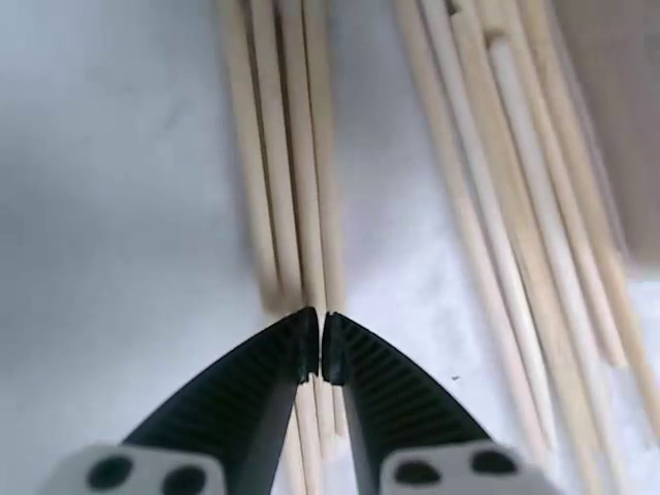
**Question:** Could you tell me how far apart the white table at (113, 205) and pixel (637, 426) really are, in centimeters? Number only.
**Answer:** 18.1

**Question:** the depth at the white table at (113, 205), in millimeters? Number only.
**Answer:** 130

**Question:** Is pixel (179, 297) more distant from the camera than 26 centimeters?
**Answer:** nope

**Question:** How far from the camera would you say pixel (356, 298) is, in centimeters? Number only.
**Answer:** 13.9

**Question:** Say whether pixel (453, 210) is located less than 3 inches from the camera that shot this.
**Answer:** nope

